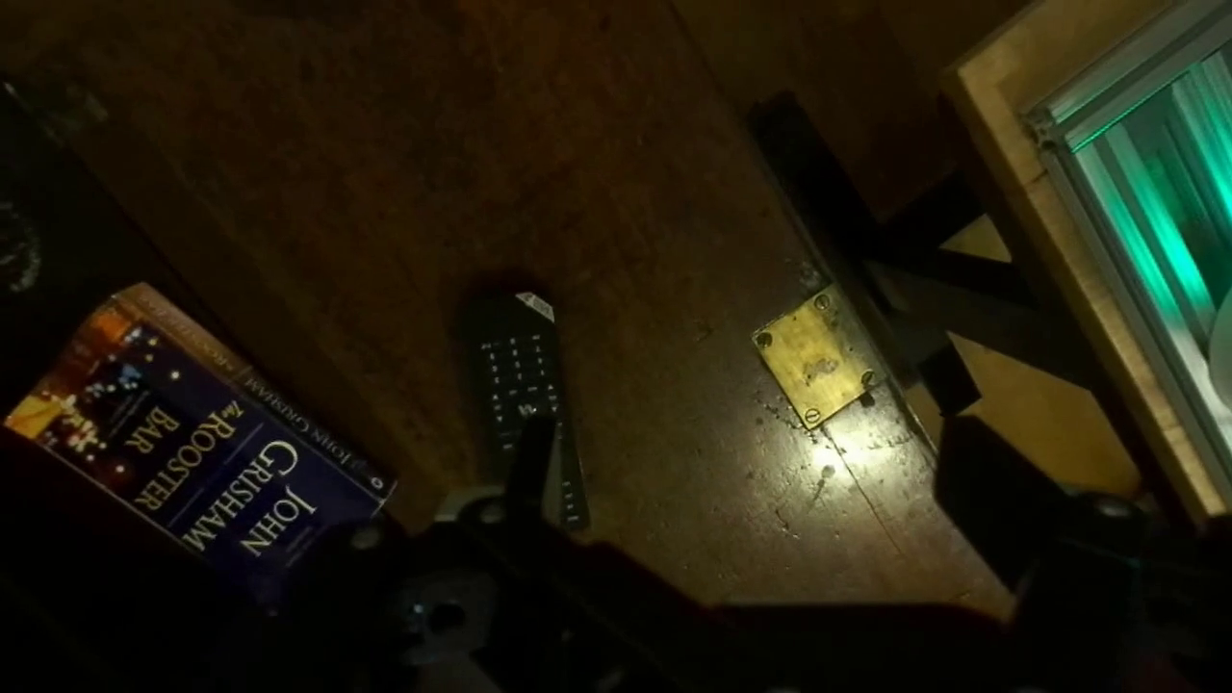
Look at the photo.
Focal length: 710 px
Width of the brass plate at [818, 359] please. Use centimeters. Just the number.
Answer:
6.6
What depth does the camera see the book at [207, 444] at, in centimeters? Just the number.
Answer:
41.7
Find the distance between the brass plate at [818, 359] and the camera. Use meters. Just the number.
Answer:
0.473
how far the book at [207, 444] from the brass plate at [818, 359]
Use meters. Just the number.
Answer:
0.384
